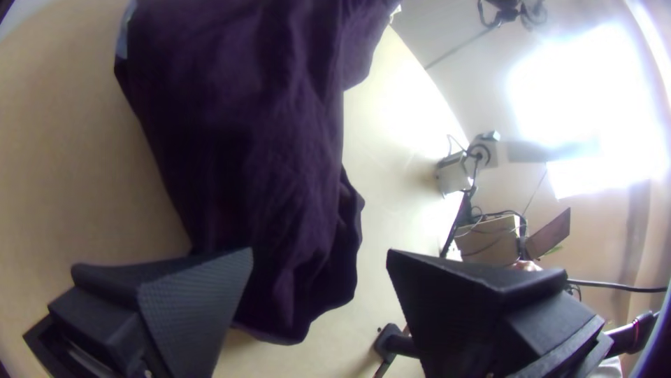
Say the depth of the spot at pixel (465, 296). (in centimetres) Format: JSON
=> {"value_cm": 5.2}
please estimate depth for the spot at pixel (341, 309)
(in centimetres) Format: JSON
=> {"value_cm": 25.1}
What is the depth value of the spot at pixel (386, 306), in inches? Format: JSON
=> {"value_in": 11.4}
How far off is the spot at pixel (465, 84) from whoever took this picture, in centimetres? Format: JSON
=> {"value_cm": 115.9}
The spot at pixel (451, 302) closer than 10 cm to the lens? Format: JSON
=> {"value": true}
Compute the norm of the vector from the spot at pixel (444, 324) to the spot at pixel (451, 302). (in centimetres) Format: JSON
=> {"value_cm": 0.9}
